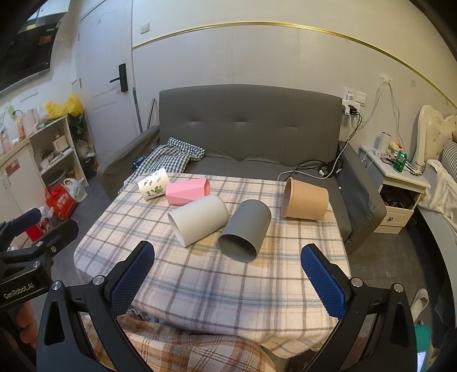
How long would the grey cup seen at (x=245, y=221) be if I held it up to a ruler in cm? 11.7 cm
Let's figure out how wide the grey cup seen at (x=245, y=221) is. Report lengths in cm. 6.6 cm
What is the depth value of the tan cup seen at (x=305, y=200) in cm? 32.9 cm
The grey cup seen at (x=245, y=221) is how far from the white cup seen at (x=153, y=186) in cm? 25.8 cm
